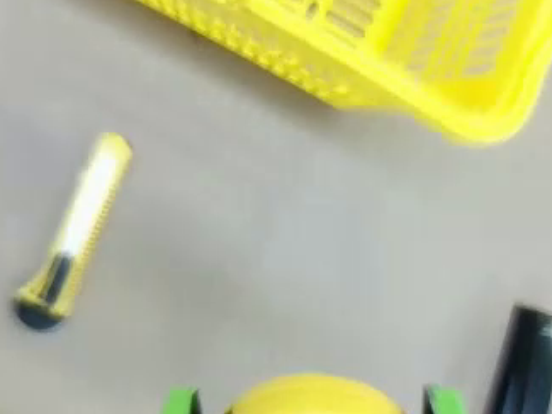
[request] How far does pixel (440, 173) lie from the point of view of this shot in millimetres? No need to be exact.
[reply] It's roughly 465 mm from the lens.
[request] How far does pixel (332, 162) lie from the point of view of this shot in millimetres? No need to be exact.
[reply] It's roughly 447 mm from the lens.
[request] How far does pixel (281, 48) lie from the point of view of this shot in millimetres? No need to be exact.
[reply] It's roughly 323 mm from the lens.
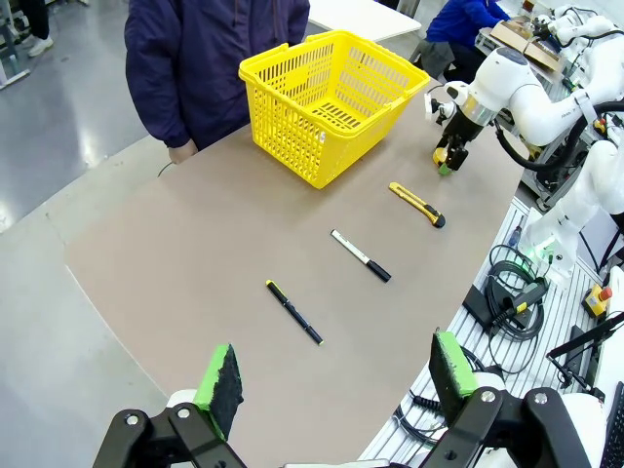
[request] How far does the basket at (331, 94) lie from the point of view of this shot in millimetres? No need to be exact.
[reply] It's roughly 860 mm from the lens.
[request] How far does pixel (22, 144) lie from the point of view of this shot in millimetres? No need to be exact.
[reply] It's roughly 1683 mm from the lens.
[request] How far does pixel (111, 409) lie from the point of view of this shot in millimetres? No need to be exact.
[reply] It's roughly 1120 mm from the lens.
